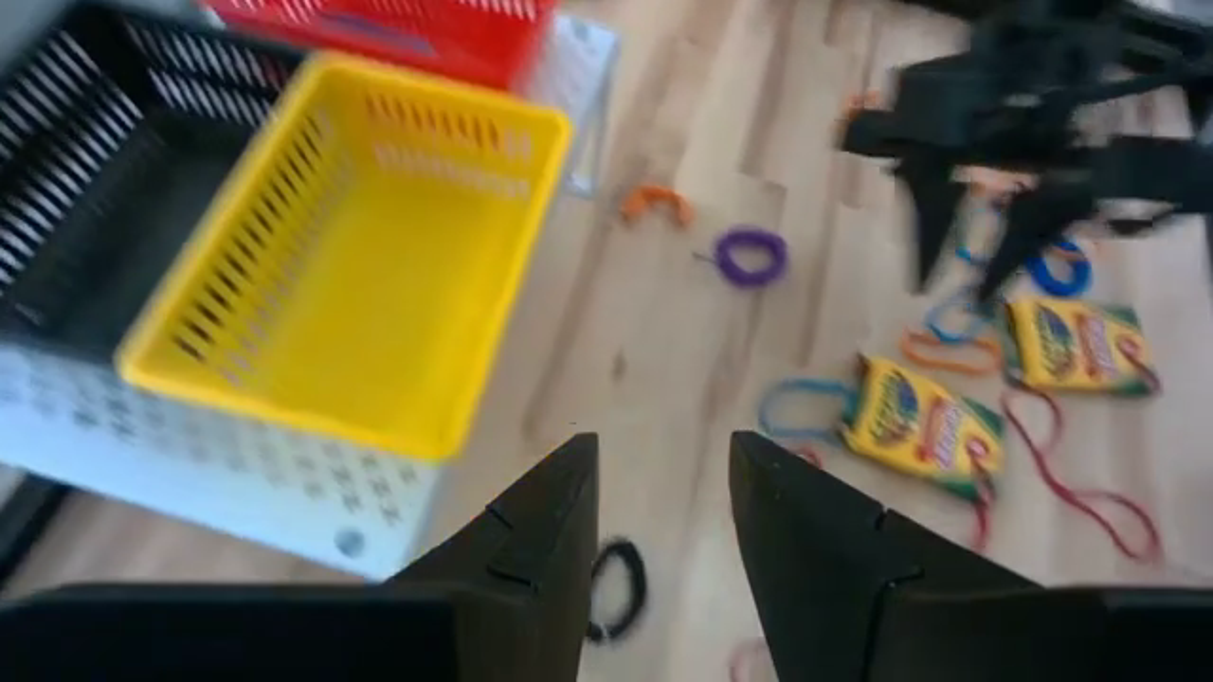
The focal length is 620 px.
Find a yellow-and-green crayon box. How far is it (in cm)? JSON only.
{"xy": [916, 427], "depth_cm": 40.6}
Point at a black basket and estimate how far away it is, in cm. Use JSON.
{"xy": [141, 93], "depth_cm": 28.6}
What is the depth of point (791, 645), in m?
0.080
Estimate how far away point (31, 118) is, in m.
0.249
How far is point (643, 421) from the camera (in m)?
0.407
